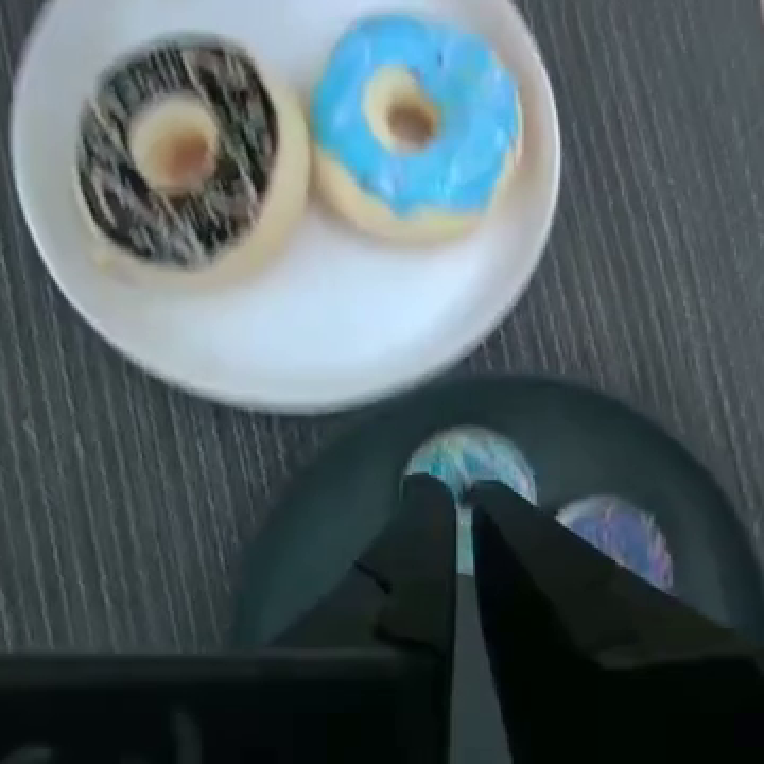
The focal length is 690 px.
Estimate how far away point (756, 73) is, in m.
0.298
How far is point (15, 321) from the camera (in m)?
0.254
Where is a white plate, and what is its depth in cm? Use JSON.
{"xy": [363, 315], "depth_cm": 26.0}
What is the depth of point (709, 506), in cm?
25.4
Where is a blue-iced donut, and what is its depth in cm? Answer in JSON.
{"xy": [417, 109], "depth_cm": 24.7}
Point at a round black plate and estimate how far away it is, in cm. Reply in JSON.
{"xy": [599, 453], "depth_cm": 26.2}
